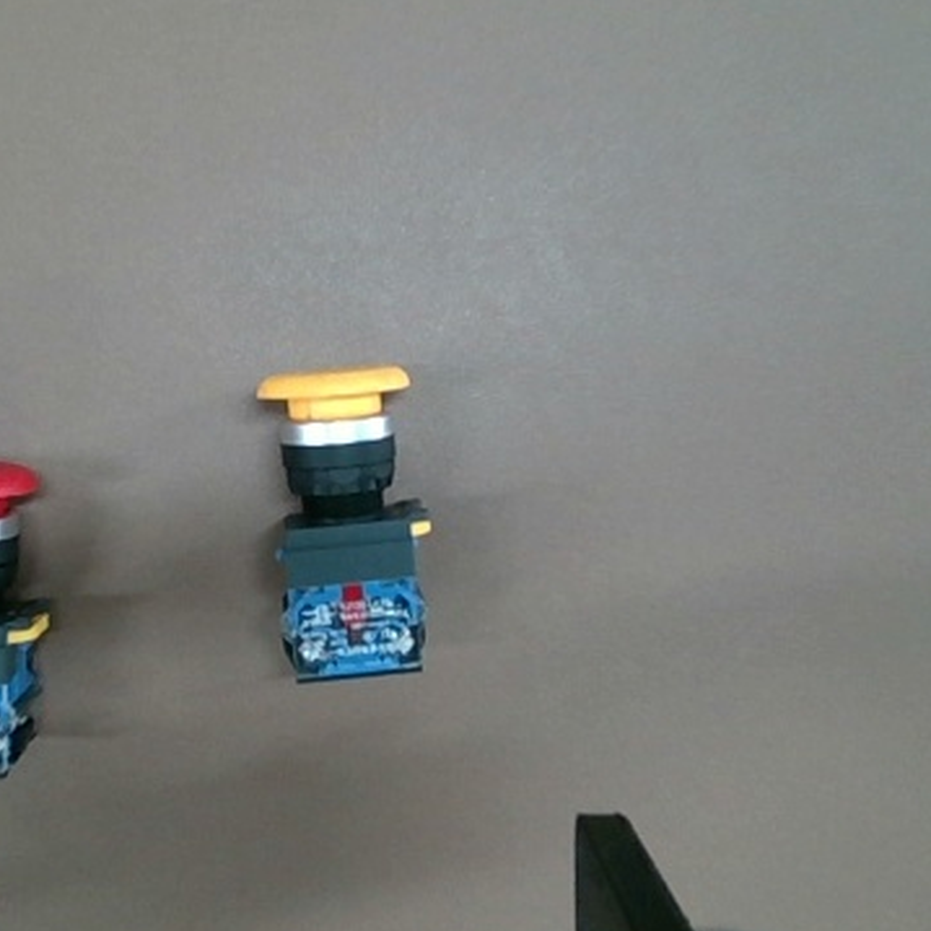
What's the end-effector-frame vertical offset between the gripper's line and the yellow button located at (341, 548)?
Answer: 0.029 meters up
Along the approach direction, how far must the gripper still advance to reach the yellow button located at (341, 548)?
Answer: roughly 0.095 meters
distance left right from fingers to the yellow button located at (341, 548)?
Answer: 0.011 meters right
